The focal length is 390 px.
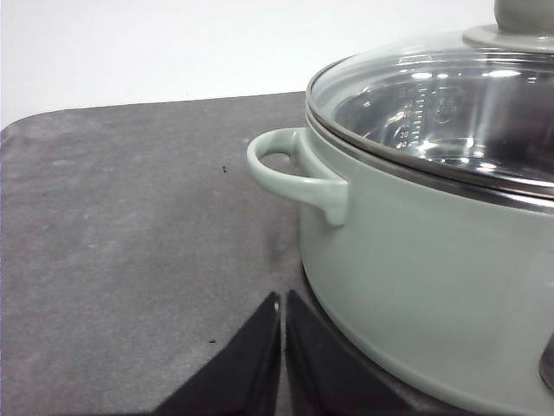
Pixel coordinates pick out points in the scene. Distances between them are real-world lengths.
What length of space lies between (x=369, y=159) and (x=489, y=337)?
0.287 ft

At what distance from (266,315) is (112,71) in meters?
0.68

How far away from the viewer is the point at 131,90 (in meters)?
0.68

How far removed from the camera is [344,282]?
0.21 metres

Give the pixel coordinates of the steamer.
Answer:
(433,251)

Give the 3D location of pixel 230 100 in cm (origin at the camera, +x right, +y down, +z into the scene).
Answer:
(-10.2, -18.9, 69.9)

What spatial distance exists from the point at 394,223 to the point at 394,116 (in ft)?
0.56

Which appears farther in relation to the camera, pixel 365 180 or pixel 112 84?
pixel 112 84

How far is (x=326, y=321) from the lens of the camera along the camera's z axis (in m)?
0.27

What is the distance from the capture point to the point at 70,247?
0.36m

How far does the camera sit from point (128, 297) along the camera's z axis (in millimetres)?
300

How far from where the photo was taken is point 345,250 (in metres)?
0.20

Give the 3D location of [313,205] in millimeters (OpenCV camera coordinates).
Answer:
(12, -1, 188)

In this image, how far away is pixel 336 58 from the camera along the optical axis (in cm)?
70.6

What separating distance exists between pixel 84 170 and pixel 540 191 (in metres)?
0.49

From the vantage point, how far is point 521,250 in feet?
0.45

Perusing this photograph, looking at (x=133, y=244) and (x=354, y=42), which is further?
(x=354, y=42)

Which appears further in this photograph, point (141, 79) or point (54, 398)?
point (141, 79)
